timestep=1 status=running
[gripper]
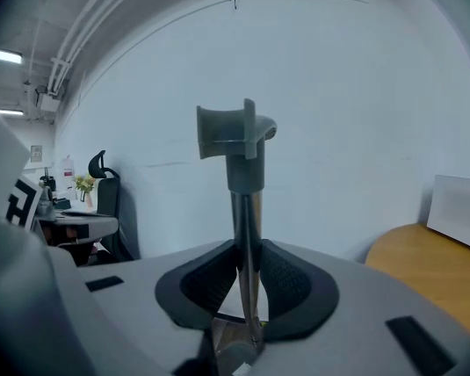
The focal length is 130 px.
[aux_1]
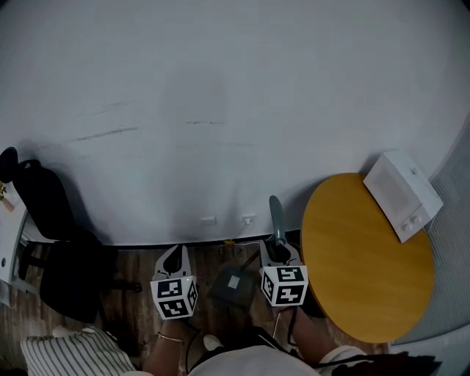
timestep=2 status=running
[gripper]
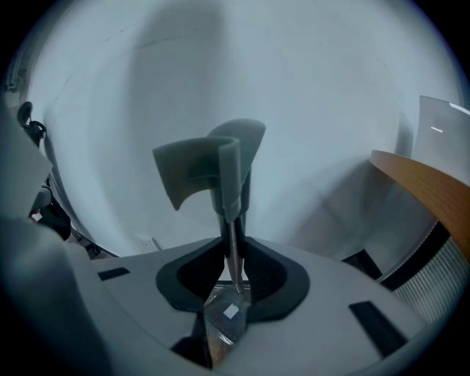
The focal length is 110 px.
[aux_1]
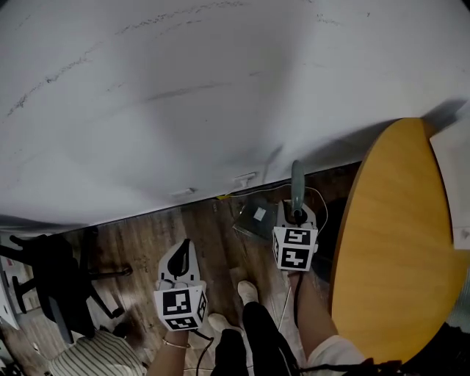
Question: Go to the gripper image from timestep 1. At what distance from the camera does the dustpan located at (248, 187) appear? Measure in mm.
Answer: 81 mm.

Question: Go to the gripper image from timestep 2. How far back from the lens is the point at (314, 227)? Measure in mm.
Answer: 320 mm.

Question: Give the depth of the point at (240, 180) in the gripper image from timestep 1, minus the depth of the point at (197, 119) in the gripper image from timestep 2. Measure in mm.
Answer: -93 mm.

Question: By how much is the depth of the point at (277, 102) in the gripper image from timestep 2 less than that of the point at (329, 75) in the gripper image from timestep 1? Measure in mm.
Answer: 168 mm.

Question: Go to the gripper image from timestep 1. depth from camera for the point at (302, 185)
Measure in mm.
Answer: 440 mm.

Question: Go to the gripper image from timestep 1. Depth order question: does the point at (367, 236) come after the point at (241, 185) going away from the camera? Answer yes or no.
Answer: Yes.

